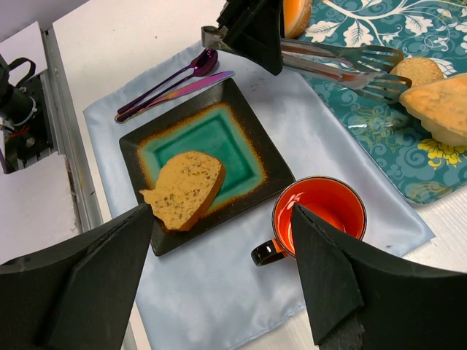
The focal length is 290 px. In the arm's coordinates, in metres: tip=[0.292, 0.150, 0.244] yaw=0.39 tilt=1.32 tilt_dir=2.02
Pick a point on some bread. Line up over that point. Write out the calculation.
Bread: pixel (186, 186)
Going straight down, the gripper lands at: (263, 258)
Offset right in the image: about -0.103 m
Offset up in the image: about 0.103 m
Image right, in the arm's axes = (cos(yaw), sin(yaw)) = (cos(0.39), sin(0.39)) = (0.925, 0.380)
Image up, in the arm's axes = (-sin(yaw), cos(yaw)) = (-0.380, 0.925)
Move = offset right * image right + offset up * image up = -0.103 * (0.925, 0.380) + 0.103 * (-0.380, 0.925) = (-0.134, 0.056) m
New position = tip + move = (0.292, 0.150) + (-0.134, 0.056) = (0.158, 0.206) m
Length of the move = sqrt((-0.134)^2 + 0.056^2) = 0.145 m
Lined up before the move (within 0.02 m)? 0.145 >= 0.02, so no
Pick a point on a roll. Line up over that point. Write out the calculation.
Roll: pixel (417, 69)
Going straight down, the gripper lands at: (263, 258)
Offset right in the image: about 0.203 m
Offset up in the image: about 0.227 m
Image right, in the arm's axes = (cos(yaw), sin(yaw)) = (cos(0.39), sin(0.39)) = (0.925, 0.380)
Image up, in the arm's axes = (-sin(yaw), cos(yaw)) = (-0.380, 0.925)
Move = offset right * image right + offset up * image up = 0.203 * (0.925, 0.380) + 0.227 * (-0.380, 0.925) = (0.102, 0.287) m
New position = tip + move = (0.292, 0.150) + (0.102, 0.287) = (0.394, 0.437) m
Length of the move = sqrt(0.102^2 + 0.287^2) = 0.305 m
Lined up before the move (within 0.02 m)? 0.305 >= 0.02, so no
